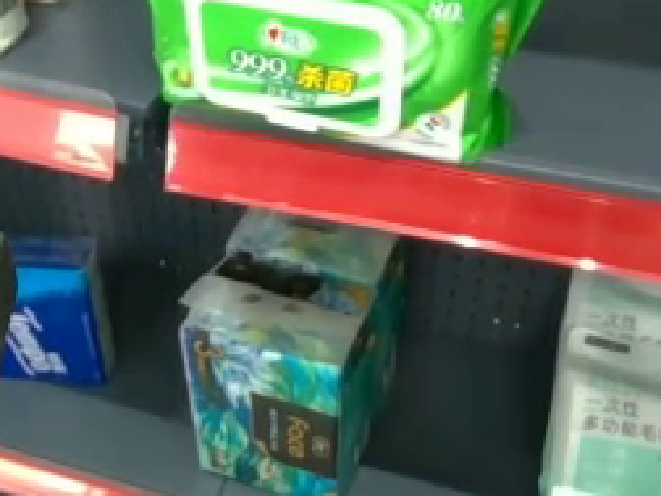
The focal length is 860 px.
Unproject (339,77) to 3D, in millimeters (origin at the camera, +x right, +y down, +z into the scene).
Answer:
(3, -89, 459)

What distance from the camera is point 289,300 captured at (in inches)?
28.50

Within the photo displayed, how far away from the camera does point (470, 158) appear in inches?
18.59

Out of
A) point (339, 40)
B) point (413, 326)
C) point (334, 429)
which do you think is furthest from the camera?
point (413, 326)

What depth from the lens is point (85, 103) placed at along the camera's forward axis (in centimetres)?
54.5

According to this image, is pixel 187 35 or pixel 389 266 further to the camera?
pixel 389 266

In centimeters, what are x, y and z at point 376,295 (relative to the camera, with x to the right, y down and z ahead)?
(3.7, 4.1, 73.6)

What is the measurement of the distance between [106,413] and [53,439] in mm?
63

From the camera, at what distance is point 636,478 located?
0.717 metres

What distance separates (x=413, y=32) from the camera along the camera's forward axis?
0.429 metres

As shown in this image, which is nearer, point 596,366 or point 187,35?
point 187,35

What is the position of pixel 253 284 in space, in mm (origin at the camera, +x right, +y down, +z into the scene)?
(-69, 32, 738)

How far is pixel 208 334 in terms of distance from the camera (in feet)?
2.351

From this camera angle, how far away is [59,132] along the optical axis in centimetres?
55.6

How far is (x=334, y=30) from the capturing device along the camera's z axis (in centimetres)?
44.2

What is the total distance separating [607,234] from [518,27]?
0.382ft

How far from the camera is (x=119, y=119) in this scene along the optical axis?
0.538 m

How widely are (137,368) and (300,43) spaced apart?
609 millimetres

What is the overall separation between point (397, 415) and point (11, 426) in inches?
16.86

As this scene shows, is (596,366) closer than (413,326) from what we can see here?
Yes

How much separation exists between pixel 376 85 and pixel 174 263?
0.666m

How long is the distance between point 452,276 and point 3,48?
0.539 metres

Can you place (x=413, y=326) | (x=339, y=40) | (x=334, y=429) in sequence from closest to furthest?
(x=339, y=40)
(x=334, y=429)
(x=413, y=326)
